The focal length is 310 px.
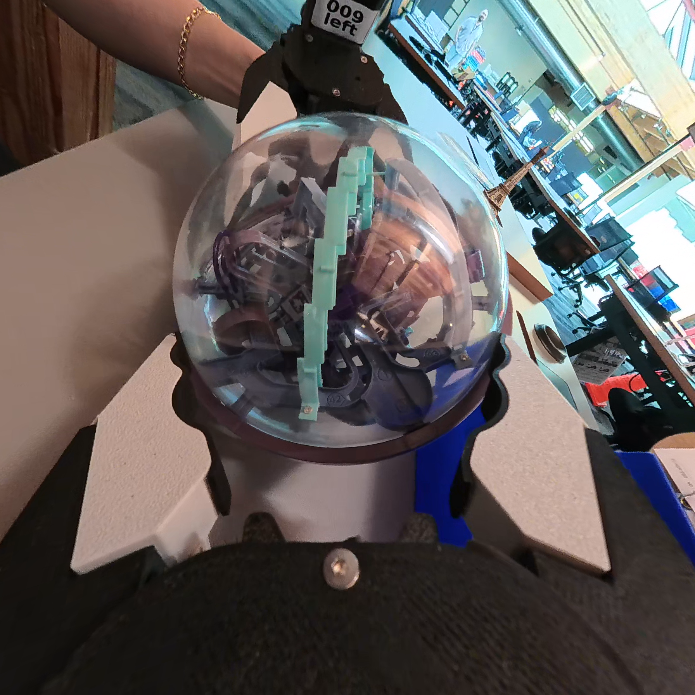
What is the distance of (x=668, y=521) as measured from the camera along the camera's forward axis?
0.260 meters

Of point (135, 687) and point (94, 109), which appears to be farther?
point (94, 109)

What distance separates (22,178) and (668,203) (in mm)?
7513

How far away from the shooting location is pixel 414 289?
0.360 ft

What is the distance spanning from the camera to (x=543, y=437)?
0.078m

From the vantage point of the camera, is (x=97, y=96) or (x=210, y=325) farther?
(x=97, y=96)

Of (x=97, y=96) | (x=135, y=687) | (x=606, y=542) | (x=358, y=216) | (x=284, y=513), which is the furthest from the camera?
(x=97, y=96)

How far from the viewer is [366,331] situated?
108mm

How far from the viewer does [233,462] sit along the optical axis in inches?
6.61

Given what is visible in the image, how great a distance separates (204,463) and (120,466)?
0.060ft

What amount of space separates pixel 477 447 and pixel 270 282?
0.267 ft

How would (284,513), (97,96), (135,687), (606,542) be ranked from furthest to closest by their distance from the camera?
(97,96) > (284,513) > (606,542) > (135,687)

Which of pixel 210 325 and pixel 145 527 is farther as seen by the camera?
pixel 210 325

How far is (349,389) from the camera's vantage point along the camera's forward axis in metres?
0.112

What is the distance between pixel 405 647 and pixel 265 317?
9.2cm

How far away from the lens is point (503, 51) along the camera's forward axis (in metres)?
5.057

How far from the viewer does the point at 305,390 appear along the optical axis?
105 millimetres

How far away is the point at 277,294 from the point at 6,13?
839 mm

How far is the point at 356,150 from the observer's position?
110 mm

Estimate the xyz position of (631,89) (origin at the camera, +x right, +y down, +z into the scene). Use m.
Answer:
(4.381, -3.990, 5.005)

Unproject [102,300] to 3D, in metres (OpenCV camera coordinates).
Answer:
(-0.136, -0.026, 0.170)

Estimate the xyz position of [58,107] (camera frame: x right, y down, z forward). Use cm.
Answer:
(-55.8, -46.1, 59.2)

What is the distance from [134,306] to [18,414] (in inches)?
2.93
